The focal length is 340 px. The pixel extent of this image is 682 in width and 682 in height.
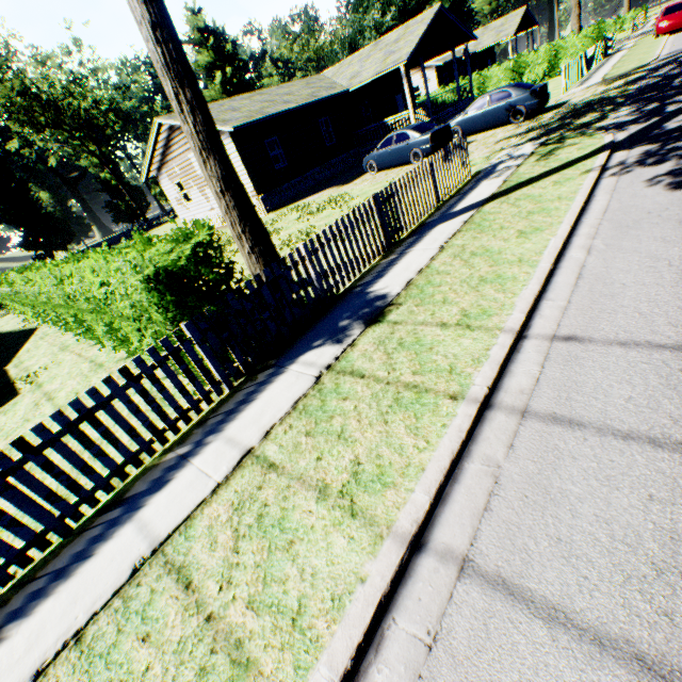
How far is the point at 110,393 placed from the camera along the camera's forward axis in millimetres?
4133

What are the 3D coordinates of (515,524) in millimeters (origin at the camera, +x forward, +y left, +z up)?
(2490, -1272, -1342)

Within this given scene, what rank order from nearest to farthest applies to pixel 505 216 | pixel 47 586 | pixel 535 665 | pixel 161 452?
pixel 535 665 < pixel 47 586 < pixel 161 452 < pixel 505 216

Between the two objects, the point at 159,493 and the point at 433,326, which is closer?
the point at 159,493

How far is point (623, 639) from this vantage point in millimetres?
1854

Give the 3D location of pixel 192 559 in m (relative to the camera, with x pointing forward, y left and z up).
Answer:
(3.04, 1.32, -1.95)

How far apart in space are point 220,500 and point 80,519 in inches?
77.2

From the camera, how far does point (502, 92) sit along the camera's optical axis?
15.8m

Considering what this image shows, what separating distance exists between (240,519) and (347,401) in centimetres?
164

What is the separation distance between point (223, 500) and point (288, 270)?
12.3ft

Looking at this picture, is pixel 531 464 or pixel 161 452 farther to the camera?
pixel 161 452

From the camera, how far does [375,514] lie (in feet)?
9.18

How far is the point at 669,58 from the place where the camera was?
16234 millimetres

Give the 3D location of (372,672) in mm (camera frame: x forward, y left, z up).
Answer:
(2104, -194, -2048)

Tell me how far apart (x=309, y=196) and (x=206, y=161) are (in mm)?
14936

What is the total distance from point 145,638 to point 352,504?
1.85 metres

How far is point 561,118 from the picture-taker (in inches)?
524

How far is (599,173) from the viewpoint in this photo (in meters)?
7.32

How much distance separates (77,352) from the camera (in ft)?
33.7

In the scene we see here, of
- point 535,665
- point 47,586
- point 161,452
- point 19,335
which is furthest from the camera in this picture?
point 19,335

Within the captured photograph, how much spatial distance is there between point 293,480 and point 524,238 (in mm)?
5475

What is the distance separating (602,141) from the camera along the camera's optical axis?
29.3 ft
